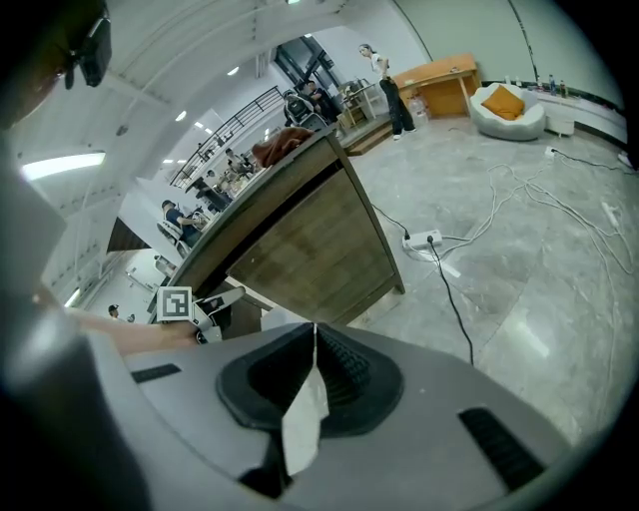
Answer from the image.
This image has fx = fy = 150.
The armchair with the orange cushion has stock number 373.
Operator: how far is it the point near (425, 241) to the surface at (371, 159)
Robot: 1792mm
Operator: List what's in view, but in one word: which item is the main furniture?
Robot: Desk
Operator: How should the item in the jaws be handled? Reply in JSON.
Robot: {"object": "thin white piece", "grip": "gentle", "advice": "Keep it pinched lightly and avoid creasing or tearing it."}
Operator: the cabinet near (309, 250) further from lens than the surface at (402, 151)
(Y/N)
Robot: N
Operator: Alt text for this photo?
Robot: A tilted fisheye view from a gripper holding a thin white piece, with a wooden desk, cables and people in a bright room.
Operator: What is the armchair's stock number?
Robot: Stock number 373
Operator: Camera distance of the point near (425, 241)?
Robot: 744mm
